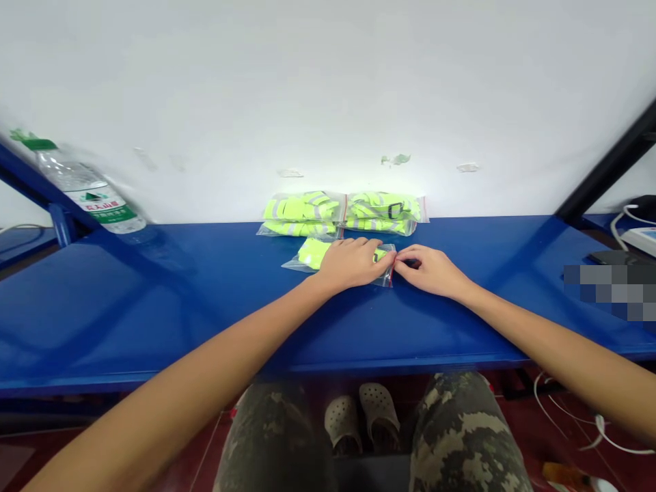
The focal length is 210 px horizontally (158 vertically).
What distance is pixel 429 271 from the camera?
267mm

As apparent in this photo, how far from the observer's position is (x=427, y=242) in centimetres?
53.3

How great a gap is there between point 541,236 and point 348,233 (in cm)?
54.2

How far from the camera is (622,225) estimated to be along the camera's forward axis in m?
0.419

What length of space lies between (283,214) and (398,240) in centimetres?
25.0

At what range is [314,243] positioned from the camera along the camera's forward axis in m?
0.389

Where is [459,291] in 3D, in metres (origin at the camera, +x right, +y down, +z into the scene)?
(0.163, 0.076, 0.245)

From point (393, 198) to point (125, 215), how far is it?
568 millimetres

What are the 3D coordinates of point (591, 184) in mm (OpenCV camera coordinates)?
(582, -183, 387)

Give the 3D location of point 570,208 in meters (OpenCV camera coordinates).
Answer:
(0.583, -0.121, 0.430)

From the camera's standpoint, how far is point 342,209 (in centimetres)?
43.4

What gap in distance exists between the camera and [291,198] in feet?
1.499

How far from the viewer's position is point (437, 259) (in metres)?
0.272

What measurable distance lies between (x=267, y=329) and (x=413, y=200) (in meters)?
0.407

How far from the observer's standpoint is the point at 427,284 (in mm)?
267

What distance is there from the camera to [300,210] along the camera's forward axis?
43.3 cm
